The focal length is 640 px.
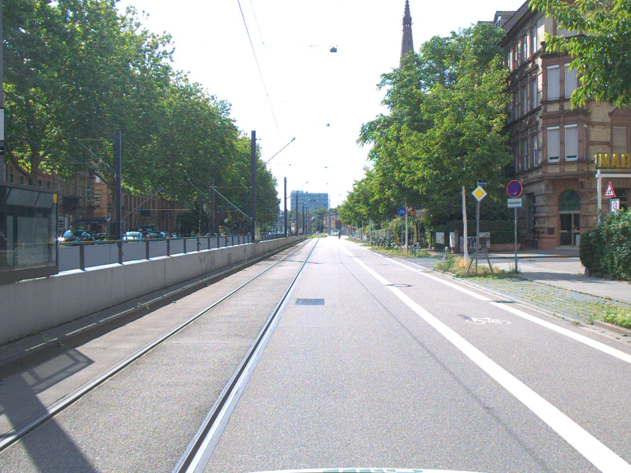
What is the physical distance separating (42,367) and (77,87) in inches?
1584

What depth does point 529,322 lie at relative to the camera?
1112cm

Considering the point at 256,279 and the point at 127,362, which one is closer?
the point at 127,362

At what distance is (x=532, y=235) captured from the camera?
4442cm

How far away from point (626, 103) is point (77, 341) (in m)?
8.36

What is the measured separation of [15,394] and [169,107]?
202 feet

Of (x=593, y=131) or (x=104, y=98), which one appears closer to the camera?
(x=593, y=131)

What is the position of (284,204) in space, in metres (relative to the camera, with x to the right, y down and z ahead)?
(-3.40, -3.30, 69.91)

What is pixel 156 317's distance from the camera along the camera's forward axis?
460 inches

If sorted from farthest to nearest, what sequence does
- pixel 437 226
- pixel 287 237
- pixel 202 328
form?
pixel 287 237, pixel 437 226, pixel 202 328

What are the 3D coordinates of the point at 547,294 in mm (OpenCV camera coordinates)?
(5764, 1376, 15650)

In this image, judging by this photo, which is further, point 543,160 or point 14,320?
point 543,160

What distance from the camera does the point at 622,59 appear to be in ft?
25.2

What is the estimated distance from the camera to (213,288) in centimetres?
1754

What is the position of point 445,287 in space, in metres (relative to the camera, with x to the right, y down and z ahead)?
(3.67, 1.39, 17.91)

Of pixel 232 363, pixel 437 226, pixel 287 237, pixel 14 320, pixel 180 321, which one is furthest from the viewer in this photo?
pixel 287 237

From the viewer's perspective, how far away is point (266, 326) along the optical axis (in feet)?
34.7

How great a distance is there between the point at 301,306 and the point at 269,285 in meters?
5.18

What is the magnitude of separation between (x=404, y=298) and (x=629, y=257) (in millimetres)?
7759

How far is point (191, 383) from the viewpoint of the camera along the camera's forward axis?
21.4 feet

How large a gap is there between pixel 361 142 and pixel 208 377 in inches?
1851

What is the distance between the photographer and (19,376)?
6.98 meters

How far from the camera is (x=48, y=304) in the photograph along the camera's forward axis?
29.7ft
